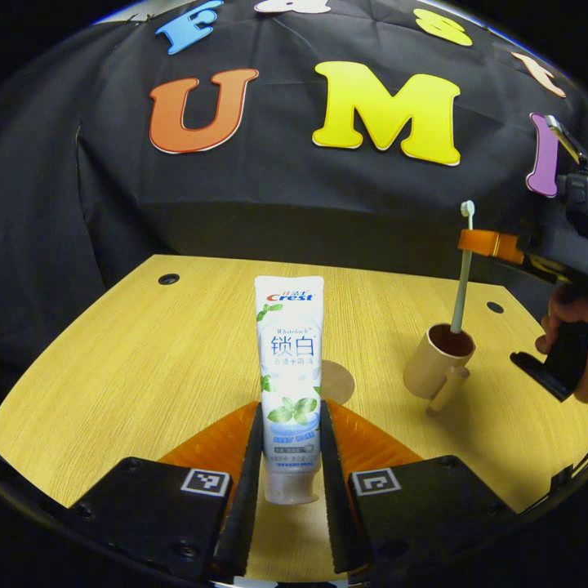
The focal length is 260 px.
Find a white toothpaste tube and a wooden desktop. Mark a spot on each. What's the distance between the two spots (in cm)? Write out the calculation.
White toothpaste tube: at (291, 351), depth ≈ 12.1 cm
Wooden desktop: at (142, 367), depth ≈ 30.4 cm
Offset across the image ≈ 23.0 cm
Depth offset = 30.4 − 12.1 = 18.3 cm
Distance = √(offset across the image² + depth offset²) = √(23.0² + 18.3²) = 29.4 cm
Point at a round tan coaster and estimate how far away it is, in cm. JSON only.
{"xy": [340, 380], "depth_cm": 31.8}
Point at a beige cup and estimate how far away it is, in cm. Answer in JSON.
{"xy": [438, 360], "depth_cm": 25.8}
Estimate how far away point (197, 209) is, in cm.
57.2
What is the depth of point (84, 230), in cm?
53.4
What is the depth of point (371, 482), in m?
0.06
